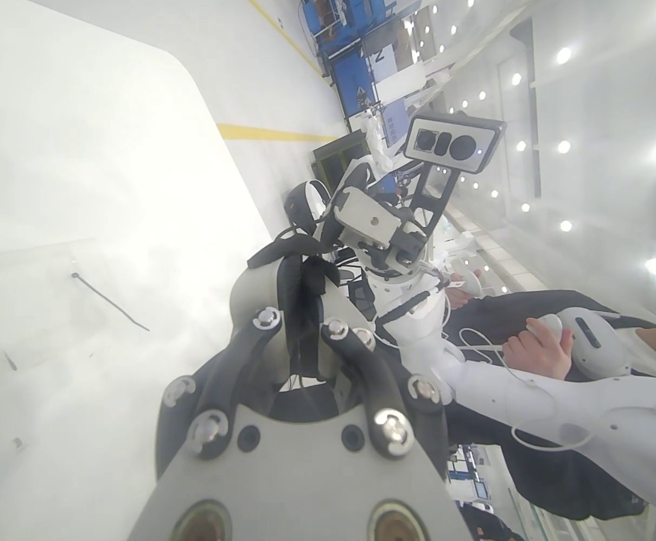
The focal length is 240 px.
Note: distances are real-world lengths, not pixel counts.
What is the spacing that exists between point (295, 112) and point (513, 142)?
5255 mm

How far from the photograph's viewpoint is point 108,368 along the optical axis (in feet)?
0.808

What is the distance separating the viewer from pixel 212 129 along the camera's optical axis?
0.497 metres

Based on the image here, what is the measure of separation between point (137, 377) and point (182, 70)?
1.834ft

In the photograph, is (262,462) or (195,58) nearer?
(262,462)

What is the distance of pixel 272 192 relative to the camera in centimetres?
205.4

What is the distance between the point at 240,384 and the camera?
7.1cm

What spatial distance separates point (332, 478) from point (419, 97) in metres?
7.498

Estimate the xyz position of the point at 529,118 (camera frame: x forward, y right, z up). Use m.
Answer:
(5.178, 3.995, 3.069)

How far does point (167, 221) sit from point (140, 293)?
0.124 metres

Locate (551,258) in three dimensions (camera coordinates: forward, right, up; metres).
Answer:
(5.596, 4.691, 0.278)

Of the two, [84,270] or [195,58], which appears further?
[195,58]

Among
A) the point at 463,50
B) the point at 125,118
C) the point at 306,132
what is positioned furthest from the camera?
the point at 463,50

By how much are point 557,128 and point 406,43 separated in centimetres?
344.1

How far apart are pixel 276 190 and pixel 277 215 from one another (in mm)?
250

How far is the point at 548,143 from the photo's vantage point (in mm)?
4993

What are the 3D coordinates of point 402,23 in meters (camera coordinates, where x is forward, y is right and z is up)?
(4.956, 1.466, 5.026)

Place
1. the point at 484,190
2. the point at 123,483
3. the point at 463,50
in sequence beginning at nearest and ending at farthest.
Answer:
the point at 123,483 < the point at 463,50 < the point at 484,190

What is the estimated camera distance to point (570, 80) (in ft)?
14.306

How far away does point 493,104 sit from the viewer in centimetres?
581.7

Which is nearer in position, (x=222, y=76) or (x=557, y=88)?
(x=222, y=76)

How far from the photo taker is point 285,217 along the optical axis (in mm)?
2174

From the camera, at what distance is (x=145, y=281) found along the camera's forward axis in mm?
303
